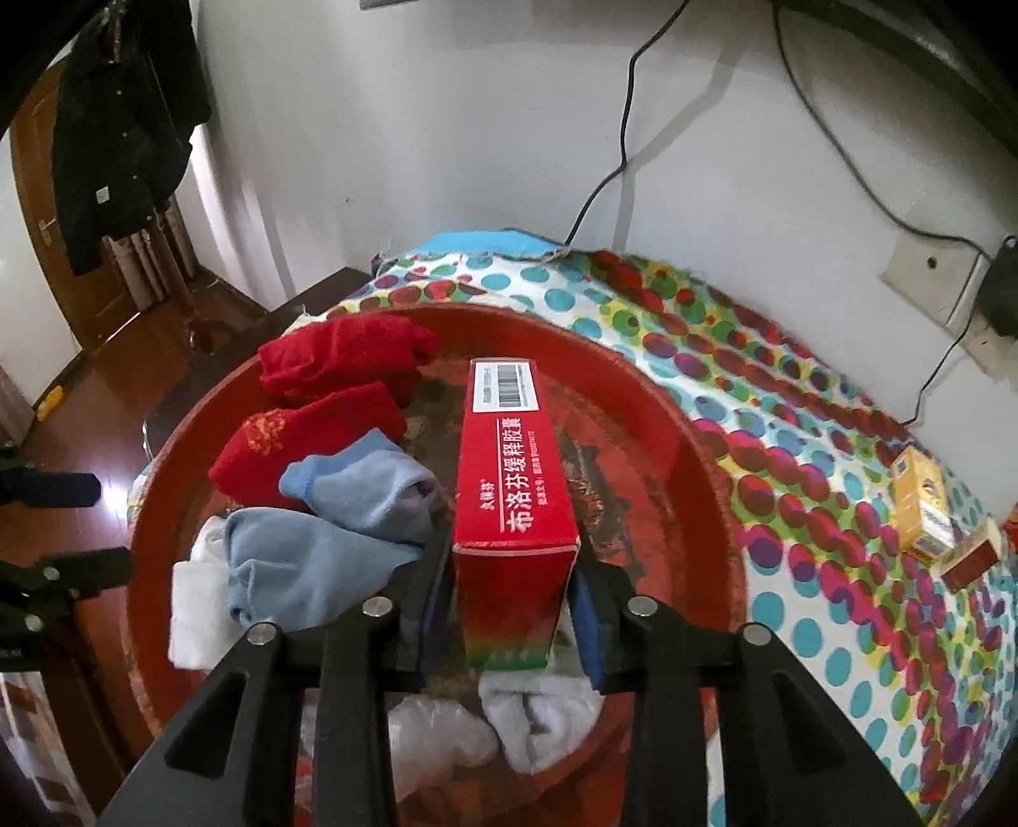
Looking at the picture, what's the actual width of the red carton at 514,529? [millimetres] Answer in JSON. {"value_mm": 28}
What is the depth value of the red carton at 514,529? [millimetres] Answer in JSON. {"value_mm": 89}
